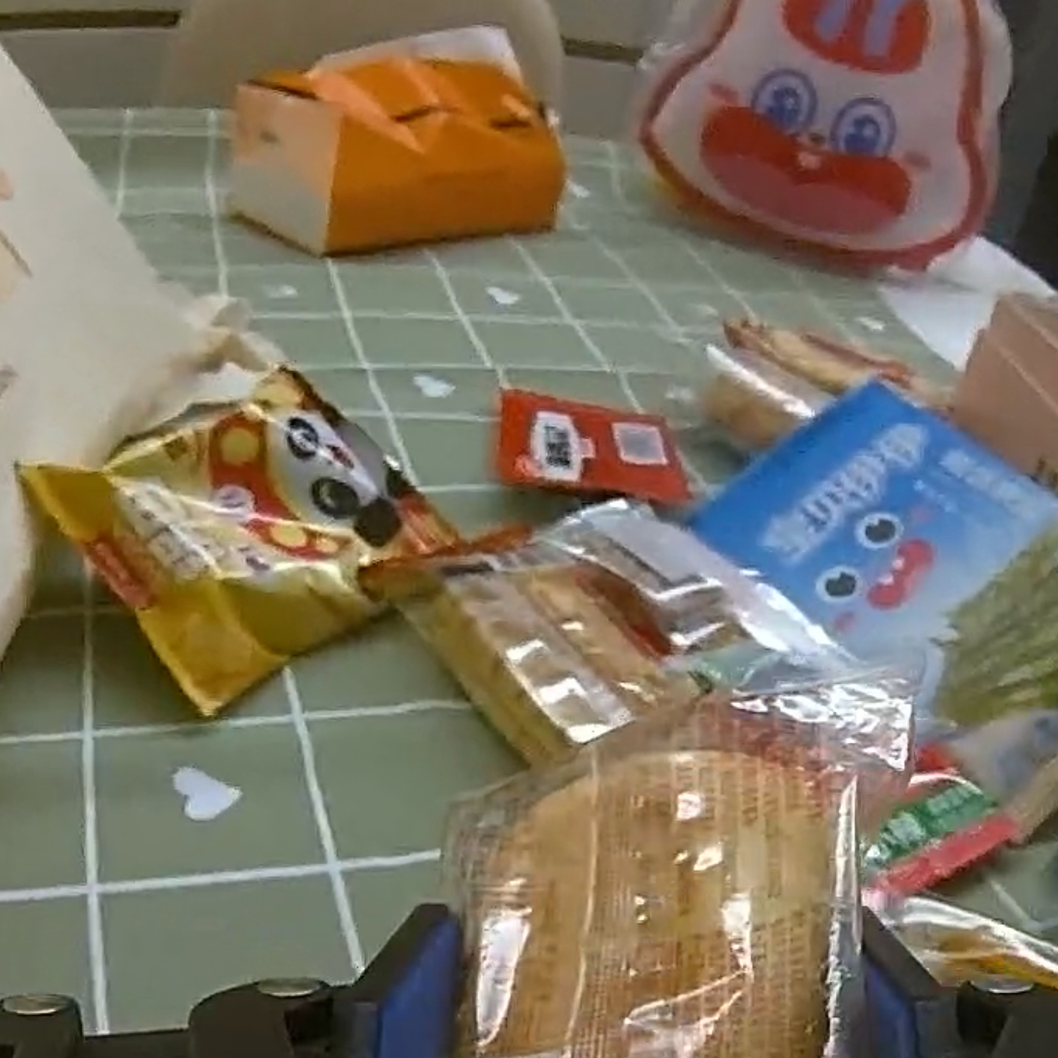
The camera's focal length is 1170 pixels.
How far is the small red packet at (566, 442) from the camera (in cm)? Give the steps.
Actual size ≈ 6.1 cm
Opposite edges: (496, 434), (678, 457)
Size in the image = √((678 - 496)² + (457 - 434)²) = 183 px
Distance from the camera = focal length × actual size / size in the image = 1170 × 6.1 / 183 = 39.0 cm
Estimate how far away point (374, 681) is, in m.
0.277
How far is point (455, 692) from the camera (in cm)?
28.1
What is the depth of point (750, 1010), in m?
0.125
